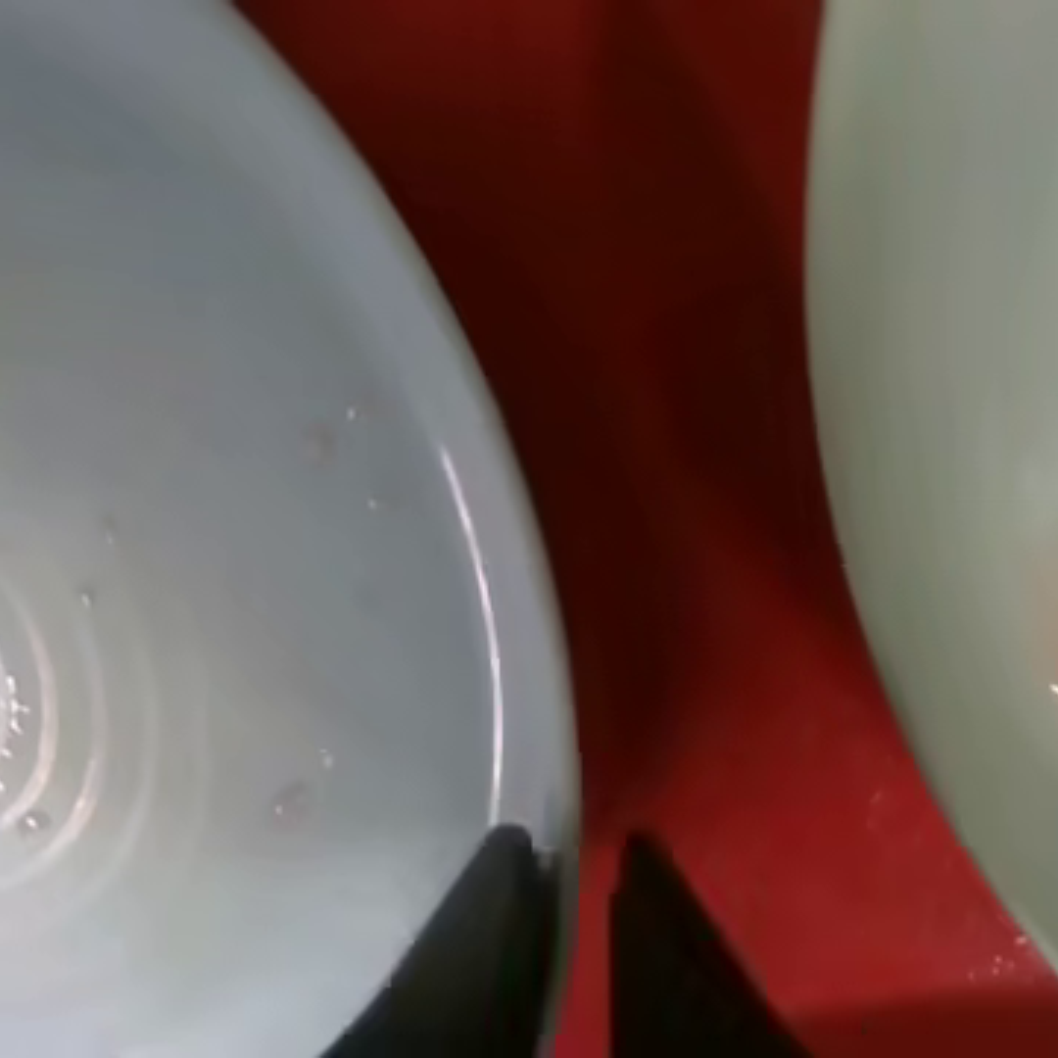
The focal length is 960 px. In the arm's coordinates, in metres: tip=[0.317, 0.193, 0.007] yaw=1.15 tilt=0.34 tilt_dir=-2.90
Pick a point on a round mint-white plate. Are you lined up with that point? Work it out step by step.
Round mint-white plate: pixel (80, 530)
Spot straight below the gripper: (585, 836)
Error right in the picture ≈ -0.061 m
Error up in the picture ≈ 0.031 m
Picture right, in the arm's axes = (cos(yaw), sin(yaw)) = (cos(1.15), sin(1.15)) = (0.408, 0.913)
Picture up, in the arm's axes = (-sin(yaw), cos(yaw)) = (-0.913, 0.408)
Move = error right × picture right + error up × picture up = -0.061 × (0.408, 0.913) + 0.031 × (-0.913, 0.408) = (-0.053, -0.043) m
Goal = tip + move = (0.317, 0.193) + (-0.053, -0.043) = (0.264, 0.150) m
Length of the move = √((-0.053)² + (-0.043)²) = 0.068 m
Lined up (within 0.02 m)? 0.068 ≥ 0.02, so no
